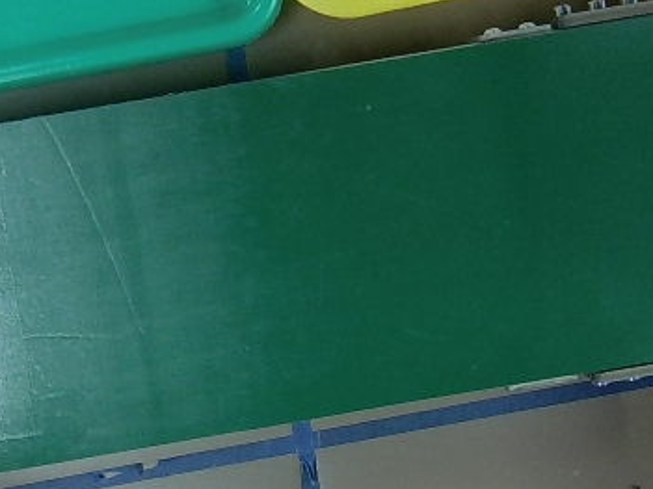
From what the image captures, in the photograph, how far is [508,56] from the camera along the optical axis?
36.9cm

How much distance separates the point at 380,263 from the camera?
37.5 cm

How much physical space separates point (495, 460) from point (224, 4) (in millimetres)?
272

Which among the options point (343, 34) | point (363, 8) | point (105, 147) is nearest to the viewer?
point (105, 147)

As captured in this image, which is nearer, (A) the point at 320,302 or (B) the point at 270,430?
(A) the point at 320,302

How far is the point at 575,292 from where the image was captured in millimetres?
382

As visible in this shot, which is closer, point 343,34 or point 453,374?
point 453,374

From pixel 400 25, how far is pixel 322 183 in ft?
0.353

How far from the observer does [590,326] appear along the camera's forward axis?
38.4cm

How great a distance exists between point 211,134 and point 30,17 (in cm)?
12.3

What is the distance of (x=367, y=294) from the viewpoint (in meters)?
0.376

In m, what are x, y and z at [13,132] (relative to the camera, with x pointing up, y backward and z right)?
(0.046, -0.359, -0.130)

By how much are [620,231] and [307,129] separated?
14.2 centimetres

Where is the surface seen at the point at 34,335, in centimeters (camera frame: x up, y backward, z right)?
(-3.9, -36.9, -12.6)

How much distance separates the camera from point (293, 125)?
1.202 ft

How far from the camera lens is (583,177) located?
37.8 cm

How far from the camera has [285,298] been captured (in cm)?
37.4

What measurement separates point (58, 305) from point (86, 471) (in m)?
0.121

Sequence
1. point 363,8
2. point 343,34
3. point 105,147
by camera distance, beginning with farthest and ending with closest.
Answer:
point 343,34
point 363,8
point 105,147

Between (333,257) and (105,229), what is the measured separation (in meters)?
0.098

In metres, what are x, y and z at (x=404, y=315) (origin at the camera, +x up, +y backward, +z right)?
(-0.031, -0.378, 0.034)

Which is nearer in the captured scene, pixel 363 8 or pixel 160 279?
pixel 160 279

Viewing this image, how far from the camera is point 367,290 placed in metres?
0.376
